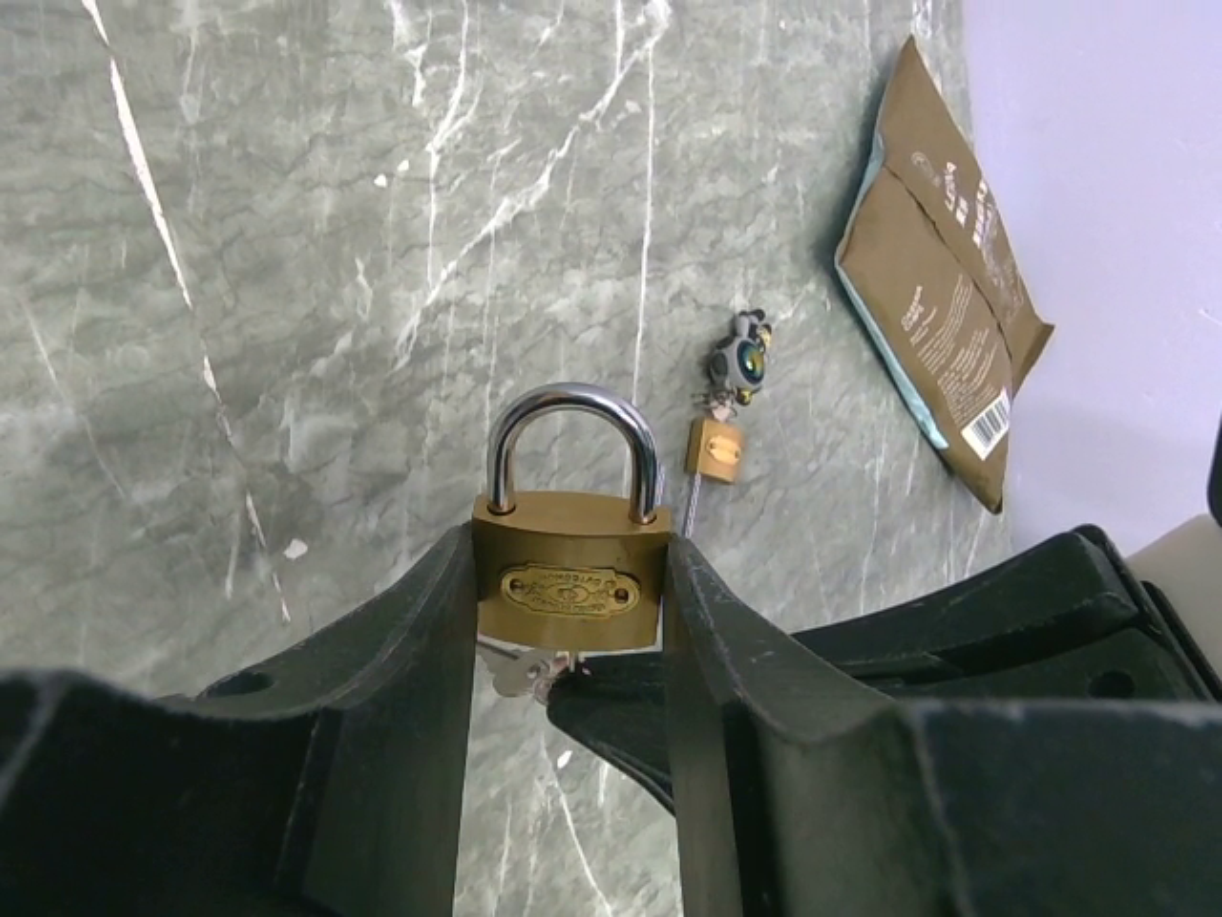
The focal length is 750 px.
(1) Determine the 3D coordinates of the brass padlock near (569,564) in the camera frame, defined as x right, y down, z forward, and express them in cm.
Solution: (-0.7, 1.9, 14.0)
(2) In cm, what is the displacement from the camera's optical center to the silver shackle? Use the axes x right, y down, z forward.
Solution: (-0.7, -1.2, 13.1)
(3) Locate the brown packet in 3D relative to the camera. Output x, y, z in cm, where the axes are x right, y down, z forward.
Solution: (19.6, -12.0, 45.8)
